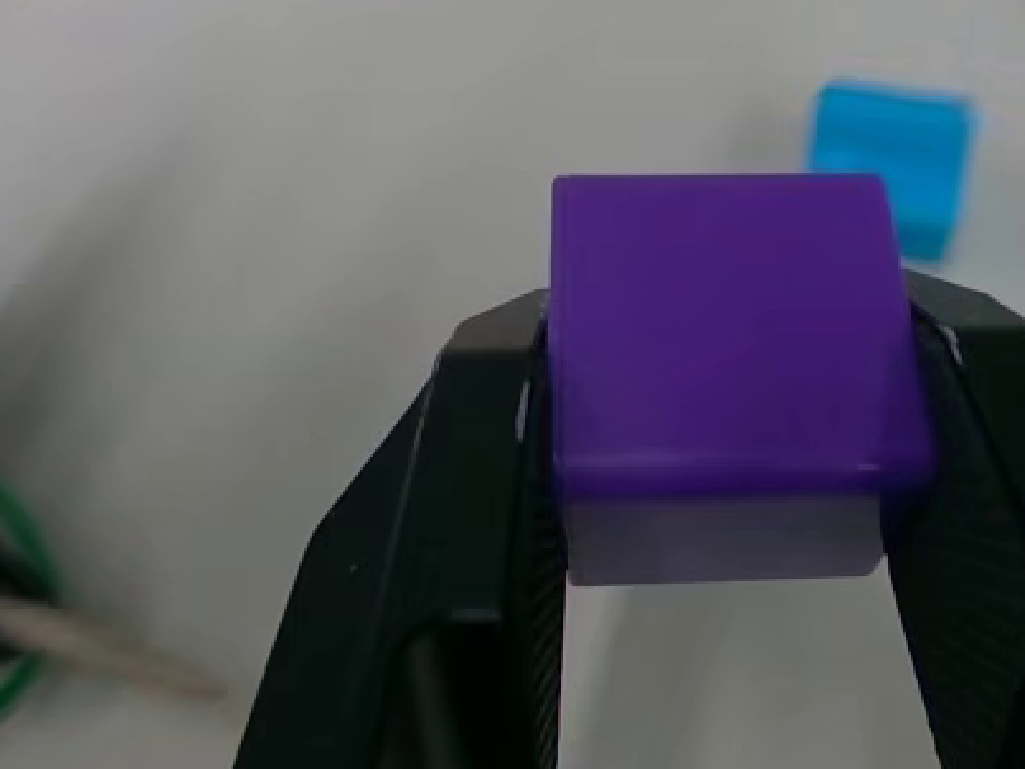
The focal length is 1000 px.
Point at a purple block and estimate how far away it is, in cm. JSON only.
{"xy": [726, 333], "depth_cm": 7.8}
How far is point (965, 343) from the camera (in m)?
0.073
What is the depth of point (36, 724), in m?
0.160
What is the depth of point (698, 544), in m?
0.081
